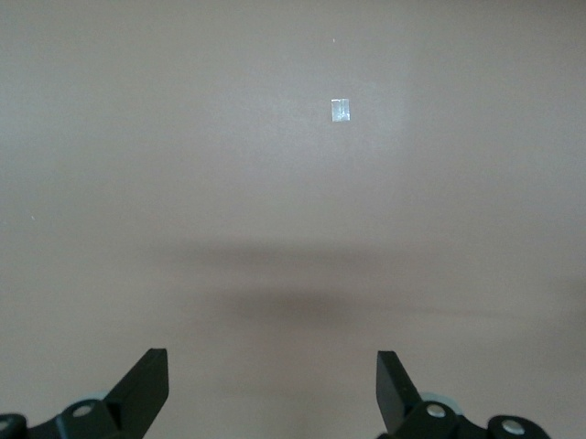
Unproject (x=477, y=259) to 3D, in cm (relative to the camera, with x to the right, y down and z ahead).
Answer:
(26.7, 5.3, 51.9)

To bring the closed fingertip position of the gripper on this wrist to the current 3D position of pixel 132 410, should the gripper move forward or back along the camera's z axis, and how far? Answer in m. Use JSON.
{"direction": "back", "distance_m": 0.046}

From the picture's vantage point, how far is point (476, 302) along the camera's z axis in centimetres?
52.8

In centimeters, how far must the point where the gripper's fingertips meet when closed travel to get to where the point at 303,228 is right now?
35.8

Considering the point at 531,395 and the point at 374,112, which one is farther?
the point at 531,395

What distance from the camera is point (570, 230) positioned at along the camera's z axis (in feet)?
1.675

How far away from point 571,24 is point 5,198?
2.729ft

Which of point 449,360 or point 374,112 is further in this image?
point 449,360

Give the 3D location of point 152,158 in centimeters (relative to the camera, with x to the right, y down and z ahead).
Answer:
(-20.6, -9.3, 50.8)

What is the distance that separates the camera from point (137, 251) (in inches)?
20.74

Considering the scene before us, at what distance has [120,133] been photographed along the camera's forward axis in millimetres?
504

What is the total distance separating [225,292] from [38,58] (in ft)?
1.384

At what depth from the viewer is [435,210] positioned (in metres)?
0.511

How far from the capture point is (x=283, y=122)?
0.498 meters

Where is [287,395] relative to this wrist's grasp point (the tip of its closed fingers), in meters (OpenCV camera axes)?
(-0.003, 0.208, 0.389)

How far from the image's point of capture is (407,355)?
54.1 cm

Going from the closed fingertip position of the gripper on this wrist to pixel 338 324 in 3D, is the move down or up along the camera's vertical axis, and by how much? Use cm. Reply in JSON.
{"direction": "down", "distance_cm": 9.0}

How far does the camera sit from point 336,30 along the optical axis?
0.480 m

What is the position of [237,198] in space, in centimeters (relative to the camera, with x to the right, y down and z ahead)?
(-8.4, -3.7, 51.4)

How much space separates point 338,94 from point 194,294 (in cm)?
35.9

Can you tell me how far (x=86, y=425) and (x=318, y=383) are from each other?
19.72 inches

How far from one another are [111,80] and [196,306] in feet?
1.142

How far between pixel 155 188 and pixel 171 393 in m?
0.322

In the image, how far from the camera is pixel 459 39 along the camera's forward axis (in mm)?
479

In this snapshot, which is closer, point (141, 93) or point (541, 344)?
point (141, 93)
